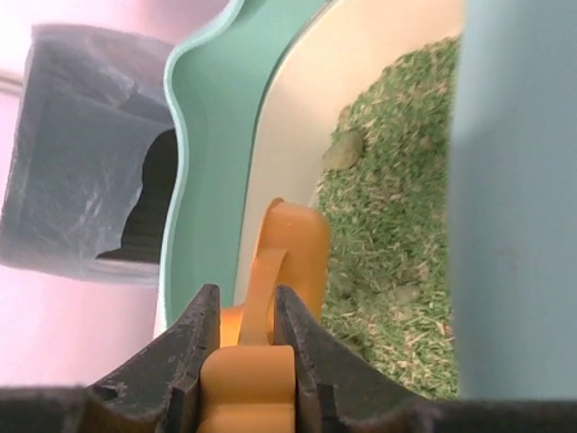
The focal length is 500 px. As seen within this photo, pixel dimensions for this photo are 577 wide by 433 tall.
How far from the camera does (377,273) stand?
0.353 m

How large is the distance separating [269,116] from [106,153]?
15.1 cm

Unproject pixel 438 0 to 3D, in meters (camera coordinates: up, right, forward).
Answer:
(0.136, 0.095, 0.328)

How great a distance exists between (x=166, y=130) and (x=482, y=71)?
384 millimetres

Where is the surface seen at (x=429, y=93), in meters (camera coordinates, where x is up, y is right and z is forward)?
(0.084, 0.096, 0.354)

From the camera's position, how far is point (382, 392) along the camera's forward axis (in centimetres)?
7.5

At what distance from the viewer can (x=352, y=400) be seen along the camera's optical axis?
0.233 feet

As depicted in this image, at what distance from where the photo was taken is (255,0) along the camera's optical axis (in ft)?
1.030

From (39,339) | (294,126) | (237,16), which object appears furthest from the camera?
(39,339)

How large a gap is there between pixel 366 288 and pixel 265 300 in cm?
20.7

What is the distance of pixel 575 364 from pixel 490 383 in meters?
0.019

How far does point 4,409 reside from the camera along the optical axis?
0.032 m

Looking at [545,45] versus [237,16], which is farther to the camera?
[237,16]

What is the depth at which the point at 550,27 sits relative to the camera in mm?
134

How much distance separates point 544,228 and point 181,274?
277 mm

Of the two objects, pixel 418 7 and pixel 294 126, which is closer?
pixel 418 7

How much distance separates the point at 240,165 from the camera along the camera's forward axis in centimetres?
41.0

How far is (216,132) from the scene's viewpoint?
388mm

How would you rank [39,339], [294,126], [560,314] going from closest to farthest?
[560,314]
[294,126]
[39,339]

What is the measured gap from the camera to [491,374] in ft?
0.391

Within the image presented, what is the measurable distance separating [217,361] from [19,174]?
15.47 inches

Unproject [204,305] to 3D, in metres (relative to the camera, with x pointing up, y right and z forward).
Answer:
(-0.022, -0.020, 0.120)

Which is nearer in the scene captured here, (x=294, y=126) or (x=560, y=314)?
(x=560, y=314)
